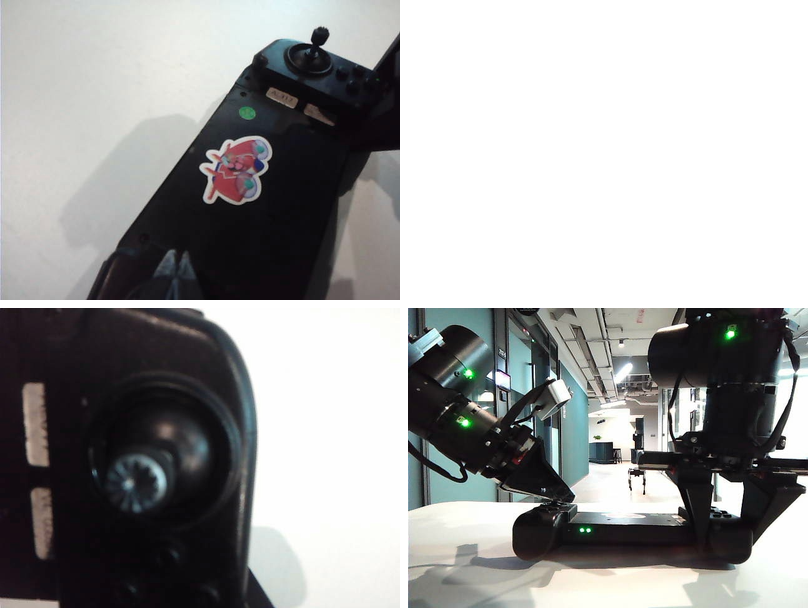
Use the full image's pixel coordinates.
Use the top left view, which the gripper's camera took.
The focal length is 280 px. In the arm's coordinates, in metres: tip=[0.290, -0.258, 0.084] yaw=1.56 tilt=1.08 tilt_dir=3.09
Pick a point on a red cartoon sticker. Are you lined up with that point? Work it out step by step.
Red cartoon sticker: pixel (237, 170)
Spot straight below the gripper: (174, 287)
Error right in the picture ≈ 0.027 m
Error up in the picture ≈ 0.052 m
Picture right, in the arm's axes = (cos(yaw), sin(yaw)) = (cos(1.56), sin(1.56)) = (0.011, 1.000)
Picture up, in the arm's axes = (-sin(yaw), cos(yaw)) = (-1.000, 0.011)
Move = error right * picture right + error up * picture up = 0.027 * (0.011, 1.000) + 0.052 * (-1.000, 0.011) = (-0.052, 0.028) m
Target = tip + move = (0.290, -0.258) + (-0.052, 0.028) = (0.238, -0.230) m
Length of the move = sqrt((-0.052)^2 + 0.028^2) = 0.059 m
Lined up (within 0.02 m)? 0.059 >= 0.02, so no
